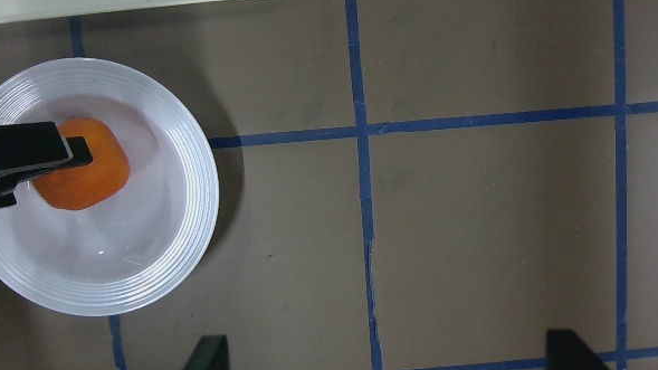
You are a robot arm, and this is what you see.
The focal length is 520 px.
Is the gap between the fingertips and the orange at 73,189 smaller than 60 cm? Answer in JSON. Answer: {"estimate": true}
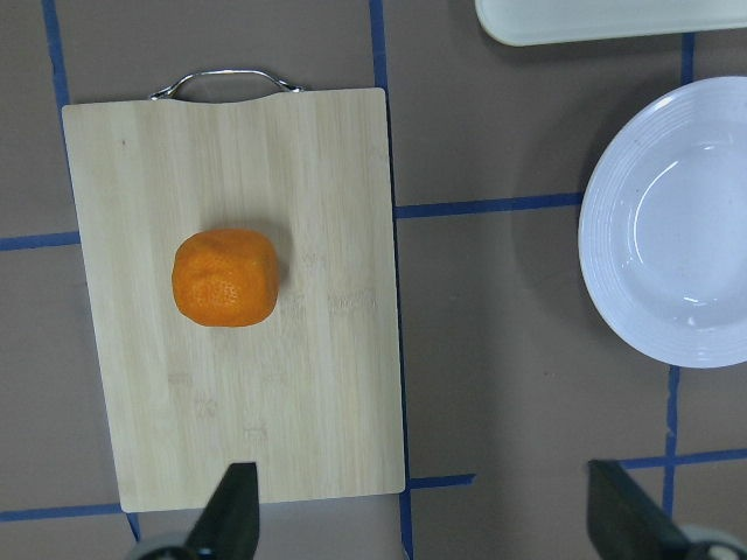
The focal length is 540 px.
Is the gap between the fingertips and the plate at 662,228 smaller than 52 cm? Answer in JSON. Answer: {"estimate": true}
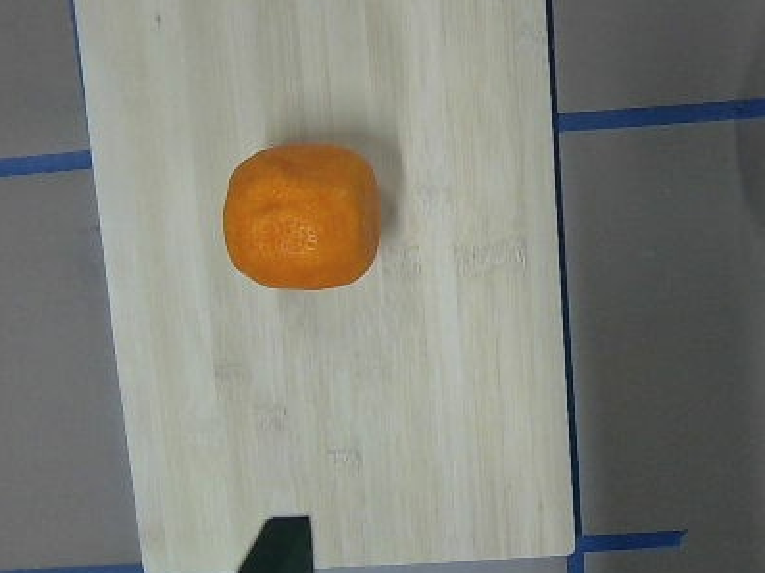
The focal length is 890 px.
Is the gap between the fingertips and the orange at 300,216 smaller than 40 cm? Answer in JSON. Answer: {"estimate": true}
